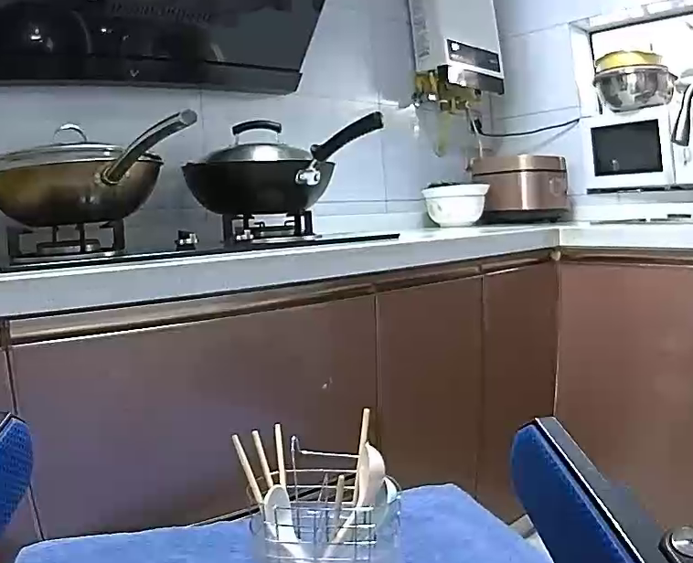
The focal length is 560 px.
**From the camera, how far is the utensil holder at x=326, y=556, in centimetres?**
It's roughly 48.9cm from the lens.

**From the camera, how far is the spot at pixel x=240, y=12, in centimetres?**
It's roughly 105.6cm from the lens.

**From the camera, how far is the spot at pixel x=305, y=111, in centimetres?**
It's roughly 148.9cm from the lens.

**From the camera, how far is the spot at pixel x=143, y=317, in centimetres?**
It's roughly 66.7cm from the lens.

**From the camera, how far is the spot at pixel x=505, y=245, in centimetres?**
It's roughly 112.7cm from the lens.

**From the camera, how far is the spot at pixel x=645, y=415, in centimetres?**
It's roughly 112.9cm from the lens.

